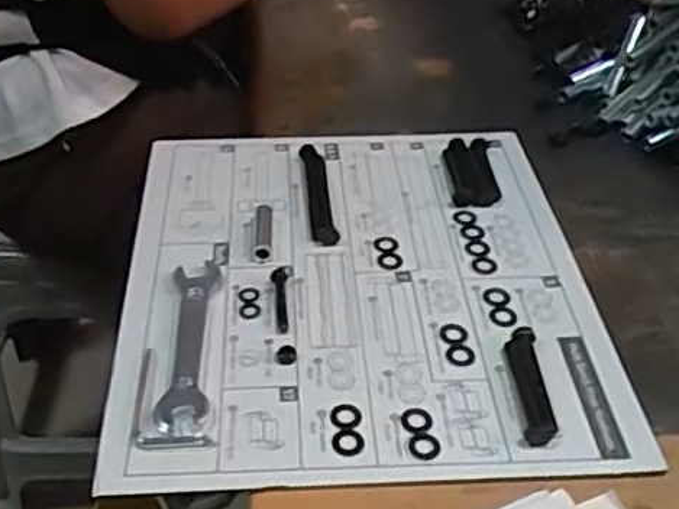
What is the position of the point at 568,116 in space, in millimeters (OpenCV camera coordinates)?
(228, -138, 850)

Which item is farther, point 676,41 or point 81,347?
point 81,347

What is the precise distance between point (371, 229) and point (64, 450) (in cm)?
81.3

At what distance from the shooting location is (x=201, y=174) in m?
0.74

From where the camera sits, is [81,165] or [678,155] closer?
[678,155]

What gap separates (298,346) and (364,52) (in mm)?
482

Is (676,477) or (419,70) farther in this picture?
(419,70)

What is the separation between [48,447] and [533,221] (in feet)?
2.94

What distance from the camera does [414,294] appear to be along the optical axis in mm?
623

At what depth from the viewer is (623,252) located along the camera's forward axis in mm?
669

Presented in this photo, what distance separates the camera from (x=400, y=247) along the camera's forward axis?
2.175 ft

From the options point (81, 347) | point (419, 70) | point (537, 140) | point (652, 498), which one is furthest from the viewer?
point (81, 347)

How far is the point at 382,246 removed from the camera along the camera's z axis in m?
0.66

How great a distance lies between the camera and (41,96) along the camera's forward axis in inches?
35.29

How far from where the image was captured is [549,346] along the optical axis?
1.906 feet

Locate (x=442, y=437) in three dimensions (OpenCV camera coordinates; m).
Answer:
(0.063, 0.112, 0.523)

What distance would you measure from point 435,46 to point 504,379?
50.5cm

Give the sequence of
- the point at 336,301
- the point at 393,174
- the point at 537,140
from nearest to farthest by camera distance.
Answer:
the point at 336,301, the point at 393,174, the point at 537,140

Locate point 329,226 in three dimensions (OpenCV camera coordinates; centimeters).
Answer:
(-0.8, -2.2, 66.8)

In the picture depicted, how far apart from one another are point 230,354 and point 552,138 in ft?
1.37

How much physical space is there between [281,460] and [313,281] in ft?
0.54

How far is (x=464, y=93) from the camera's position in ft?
2.91

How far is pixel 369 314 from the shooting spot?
604mm
